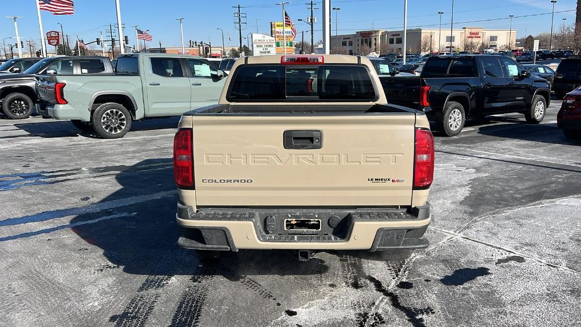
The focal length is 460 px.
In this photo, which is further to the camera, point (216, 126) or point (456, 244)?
point (456, 244)

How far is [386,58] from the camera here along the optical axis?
63.3 metres

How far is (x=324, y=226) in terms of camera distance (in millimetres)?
3561

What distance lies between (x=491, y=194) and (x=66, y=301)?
18.3 ft

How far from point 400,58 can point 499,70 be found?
179 feet

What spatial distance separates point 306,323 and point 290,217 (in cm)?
78

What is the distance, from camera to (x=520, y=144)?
10.4 metres

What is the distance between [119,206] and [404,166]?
4.19m

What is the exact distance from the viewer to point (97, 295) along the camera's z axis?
3.79 metres

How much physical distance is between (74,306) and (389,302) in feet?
8.22

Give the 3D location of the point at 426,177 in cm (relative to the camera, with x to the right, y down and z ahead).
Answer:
(105, 11, 352)

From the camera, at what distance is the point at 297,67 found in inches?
191

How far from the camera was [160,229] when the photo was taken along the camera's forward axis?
529 centimetres

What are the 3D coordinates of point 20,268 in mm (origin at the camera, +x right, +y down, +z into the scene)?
(-2542, 986, 4309)

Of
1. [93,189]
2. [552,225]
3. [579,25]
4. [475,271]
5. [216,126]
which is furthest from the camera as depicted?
[579,25]

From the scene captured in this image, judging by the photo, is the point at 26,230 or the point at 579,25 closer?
the point at 26,230

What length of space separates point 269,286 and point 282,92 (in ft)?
6.81

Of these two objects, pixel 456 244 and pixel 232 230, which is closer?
pixel 232 230

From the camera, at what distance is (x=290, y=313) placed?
349 cm

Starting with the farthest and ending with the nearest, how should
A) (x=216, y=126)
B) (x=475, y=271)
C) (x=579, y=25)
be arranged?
(x=579, y=25)
(x=475, y=271)
(x=216, y=126)

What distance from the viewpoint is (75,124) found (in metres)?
12.8

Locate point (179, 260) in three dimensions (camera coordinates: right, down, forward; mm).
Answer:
(-1080, 948, 4453)

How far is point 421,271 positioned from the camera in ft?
13.8
